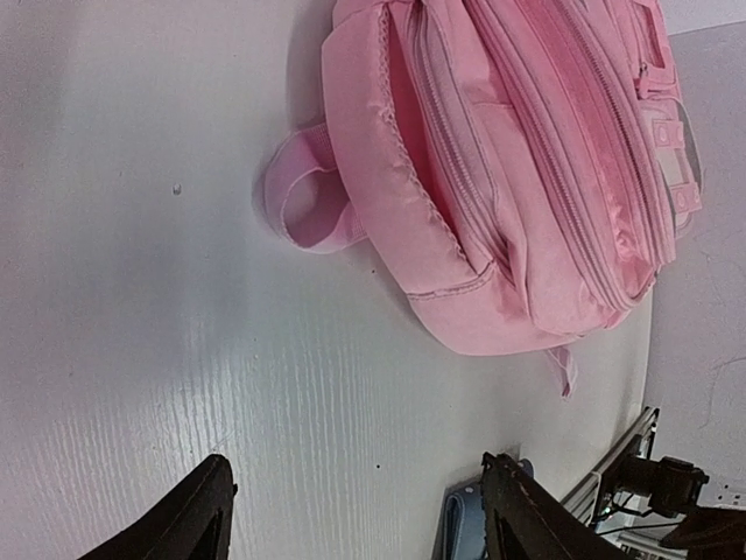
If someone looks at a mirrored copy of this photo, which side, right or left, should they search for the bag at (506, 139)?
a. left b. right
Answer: a.
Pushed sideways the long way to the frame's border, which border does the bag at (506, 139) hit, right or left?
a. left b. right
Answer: a.
